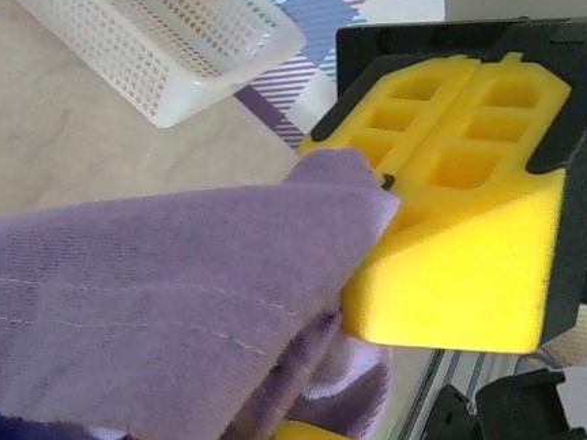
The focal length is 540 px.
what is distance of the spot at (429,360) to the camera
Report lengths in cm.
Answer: 61.0 centimetres.
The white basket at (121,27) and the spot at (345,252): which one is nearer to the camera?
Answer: The spot at (345,252).
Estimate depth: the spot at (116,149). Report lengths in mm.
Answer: 544 millimetres.
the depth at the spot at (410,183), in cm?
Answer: 9.5 centimetres.
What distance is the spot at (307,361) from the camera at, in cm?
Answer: 8.4 centimetres.
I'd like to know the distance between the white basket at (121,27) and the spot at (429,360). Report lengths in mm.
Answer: 480 millimetres.
